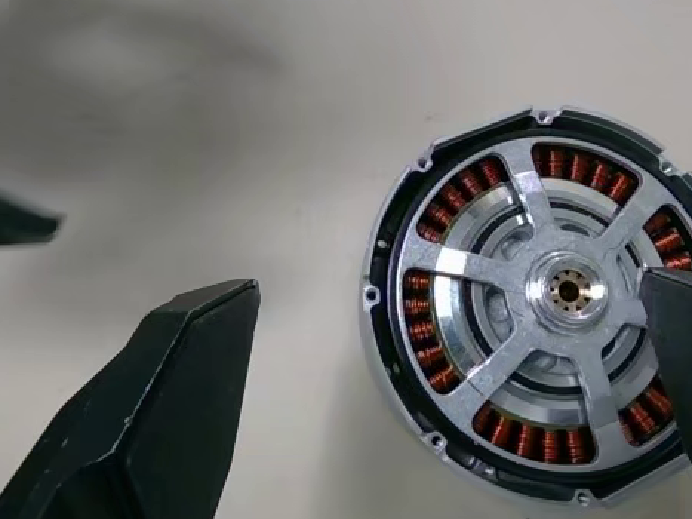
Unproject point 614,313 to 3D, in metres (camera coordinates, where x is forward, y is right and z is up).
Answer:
(0.129, 0.061, -0.012)

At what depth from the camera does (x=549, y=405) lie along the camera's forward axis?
137 mm

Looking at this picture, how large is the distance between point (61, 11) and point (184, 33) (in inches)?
1.49

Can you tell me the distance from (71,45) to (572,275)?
0.158 meters

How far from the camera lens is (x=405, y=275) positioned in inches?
5.76

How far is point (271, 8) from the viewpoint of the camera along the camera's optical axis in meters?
0.184

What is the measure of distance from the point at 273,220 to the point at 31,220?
6.5 centimetres

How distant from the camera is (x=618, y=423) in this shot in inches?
5.30

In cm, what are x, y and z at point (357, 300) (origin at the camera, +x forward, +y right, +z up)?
(16.4, 0.3, -1.1)

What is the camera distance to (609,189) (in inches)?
5.24

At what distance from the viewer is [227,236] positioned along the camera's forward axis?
16.6 centimetres

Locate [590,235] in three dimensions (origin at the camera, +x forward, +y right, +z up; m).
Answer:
(0.129, 0.056, 0.006)

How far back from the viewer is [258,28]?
18.2 cm

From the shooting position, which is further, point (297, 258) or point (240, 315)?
point (297, 258)

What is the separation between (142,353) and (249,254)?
0.095 metres

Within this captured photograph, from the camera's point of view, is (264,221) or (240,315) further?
(264,221)

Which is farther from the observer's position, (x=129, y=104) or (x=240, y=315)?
(x=129, y=104)

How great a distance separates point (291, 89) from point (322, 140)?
19 mm

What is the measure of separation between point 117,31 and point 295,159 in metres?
0.069

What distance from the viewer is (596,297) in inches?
5.01

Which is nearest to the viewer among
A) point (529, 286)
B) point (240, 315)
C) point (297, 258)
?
point (240, 315)

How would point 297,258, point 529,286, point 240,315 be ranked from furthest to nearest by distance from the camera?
point 297,258, point 529,286, point 240,315

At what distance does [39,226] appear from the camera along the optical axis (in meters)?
0.121
